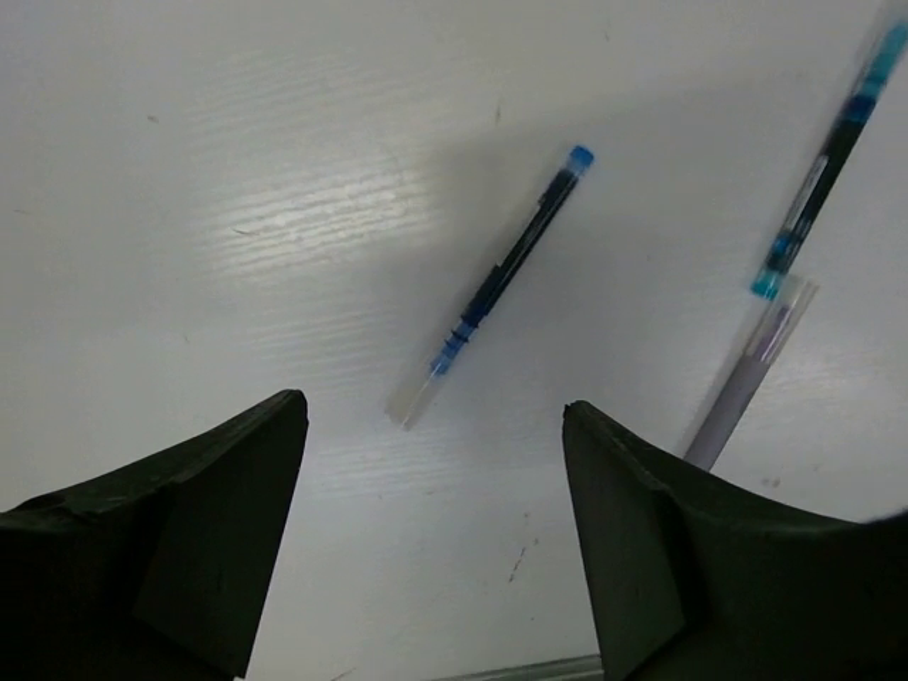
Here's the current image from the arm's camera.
Distance from the claw tips to the blue pen near x=407, y=403 is estimated at 0.11 meters.
